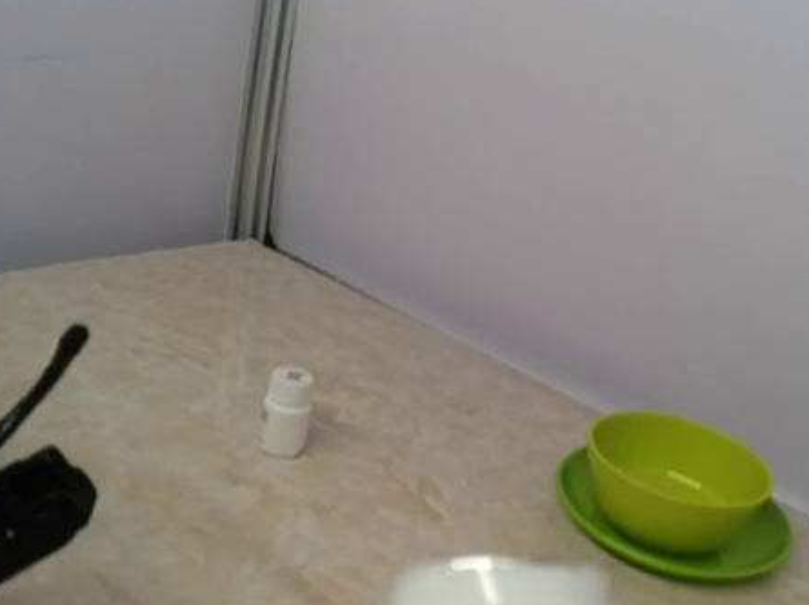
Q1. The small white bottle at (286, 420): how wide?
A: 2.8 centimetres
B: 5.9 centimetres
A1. A

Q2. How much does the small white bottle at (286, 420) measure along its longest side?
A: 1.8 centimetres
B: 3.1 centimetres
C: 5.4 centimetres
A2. C

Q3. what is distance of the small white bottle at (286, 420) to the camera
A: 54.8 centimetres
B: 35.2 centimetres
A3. A

